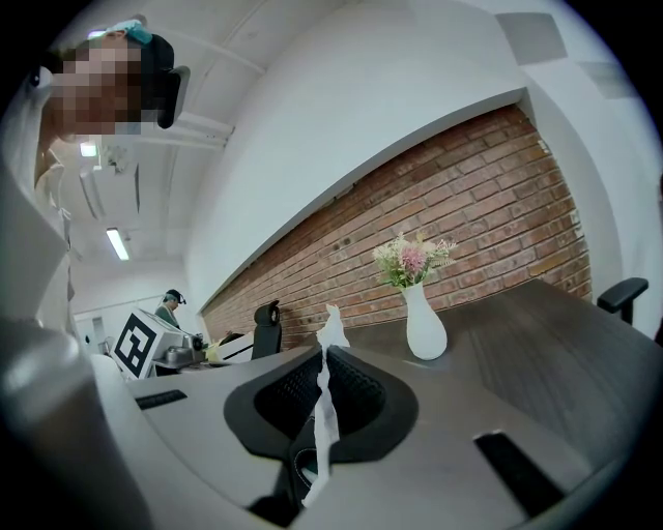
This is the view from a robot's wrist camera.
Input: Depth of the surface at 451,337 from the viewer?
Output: 365 mm
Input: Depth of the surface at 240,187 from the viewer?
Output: 1076 mm
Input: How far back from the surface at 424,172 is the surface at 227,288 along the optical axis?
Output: 1261 mm
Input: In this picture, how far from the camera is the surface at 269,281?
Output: 1207 mm
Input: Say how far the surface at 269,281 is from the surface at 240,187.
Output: 795 mm
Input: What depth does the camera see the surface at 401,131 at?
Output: 439 mm
